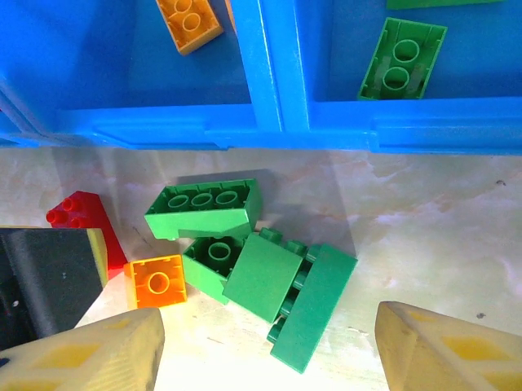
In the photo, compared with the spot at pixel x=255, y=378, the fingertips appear higher.
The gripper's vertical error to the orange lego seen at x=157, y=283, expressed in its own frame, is 61 mm down.
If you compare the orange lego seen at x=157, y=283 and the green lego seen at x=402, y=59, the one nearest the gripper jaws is the orange lego.
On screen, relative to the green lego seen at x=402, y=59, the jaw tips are lower.
